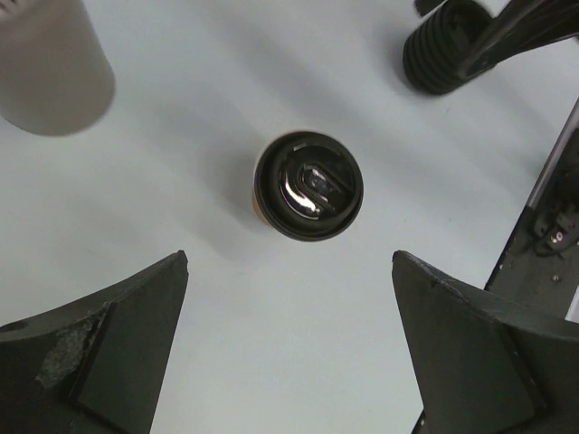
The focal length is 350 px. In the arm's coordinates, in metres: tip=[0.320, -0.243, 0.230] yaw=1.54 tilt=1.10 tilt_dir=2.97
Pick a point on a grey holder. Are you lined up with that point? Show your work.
Grey holder: pixel (57, 79)
Going straight down, the gripper lands at: (236, 278)
Offset right in the picture ≈ -0.141 m
Offset up in the picture ≈ 0.139 m
Picture right, in the arm's axes = (cos(yaw), sin(yaw)) = (cos(1.54), sin(1.54)) = (0.031, 1.000)
Picture up, in the arm's axes = (-sin(yaw), cos(yaw)) = (-1.000, 0.031)
Move = offset right * picture right + offset up * picture up = -0.141 * (0.031, 1.000) + 0.139 * (-1.000, 0.031) = (-0.143, -0.137) m
Goal = tip + move = (0.320, -0.243) + (-0.143, -0.137) = (0.177, -0.380) m
Length of the move = sqrt((-0.143)^2 + (-0.137)^2) = 0.198 m
Lined up (within 0.02 m)? 0.198 >= 0.02, so no
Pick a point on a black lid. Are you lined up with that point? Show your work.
Black lid: pixel (308, 176)
Going straight down, the gripper lands at: (236, 278)
Offset right in the picture ≈ 0.042 m
Offset up in the picture ≈ 0.074 m
Picture right, in the arm's axes = (cos(yaw), sin(yaw)) = (cos(1.54), sin(1.54)) = (0.031, 1.000)
Picture up, in the arm's axes = (-sin(yaw), cos(yaw)) = (-1.000, 0.031)
Move = offset right * picture right + offset up * picture up = 0.042 * (0.031, 1.000) + 0.074 * (-1.000, 0.031) = (-0.073, 0.044) m
Goal = tip + move = (0.320, -0.243) + (-0.073, 0.044) = (0.247, -0.199) m
Length of the move = sqrt((-0.073)^2 + 0.044^2) = 0.085 m
Lined up (within 0.02 m)? 0.085 >= 0.02, so no
